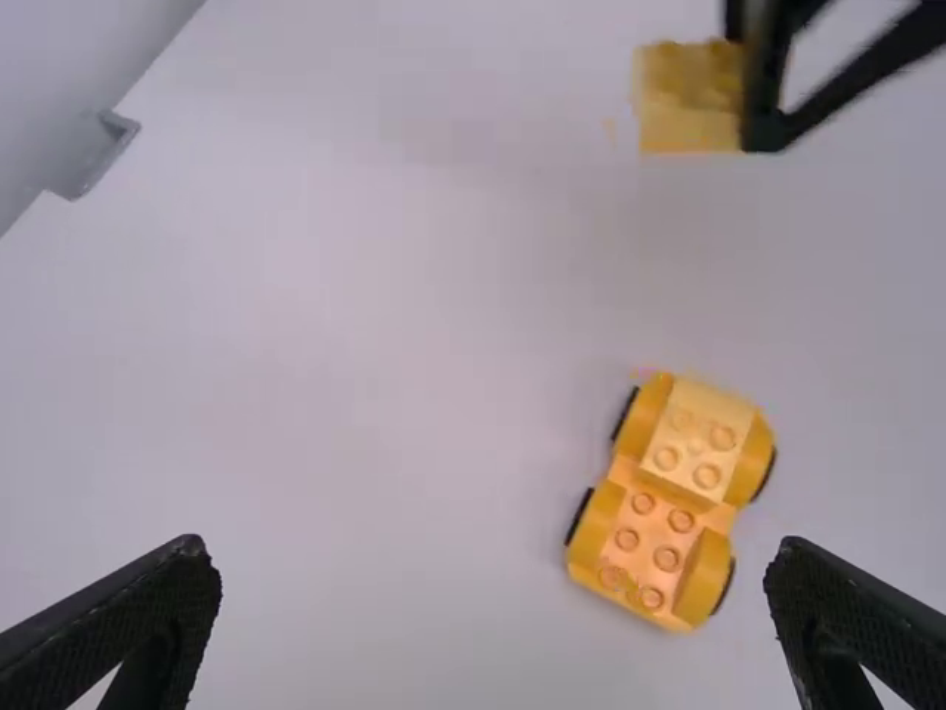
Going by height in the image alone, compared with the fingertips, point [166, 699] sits lower.
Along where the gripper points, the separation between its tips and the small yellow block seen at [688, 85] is 12 cm.
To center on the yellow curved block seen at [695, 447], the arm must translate right.
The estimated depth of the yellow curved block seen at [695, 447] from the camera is 22 cm.
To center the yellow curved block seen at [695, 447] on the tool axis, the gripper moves 8 cm right and 5 cm down.
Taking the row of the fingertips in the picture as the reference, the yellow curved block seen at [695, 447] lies above it.
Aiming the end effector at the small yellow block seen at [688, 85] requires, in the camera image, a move up.
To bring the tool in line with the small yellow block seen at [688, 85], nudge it right.
